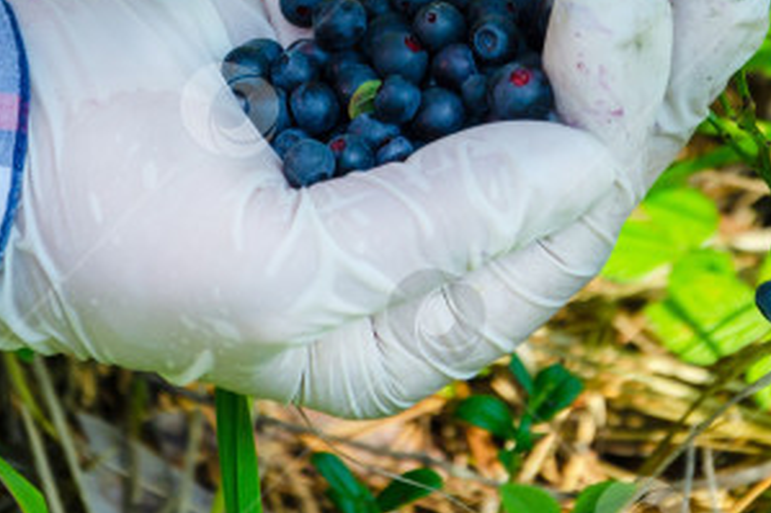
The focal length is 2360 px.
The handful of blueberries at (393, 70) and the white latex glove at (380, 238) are 4 cm apart.
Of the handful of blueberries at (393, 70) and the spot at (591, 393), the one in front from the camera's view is the handful of blueberries at (393, 70).
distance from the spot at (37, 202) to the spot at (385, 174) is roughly 8 cm
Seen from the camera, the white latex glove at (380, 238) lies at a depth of 49 cm.
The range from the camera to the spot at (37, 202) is 51 cm.
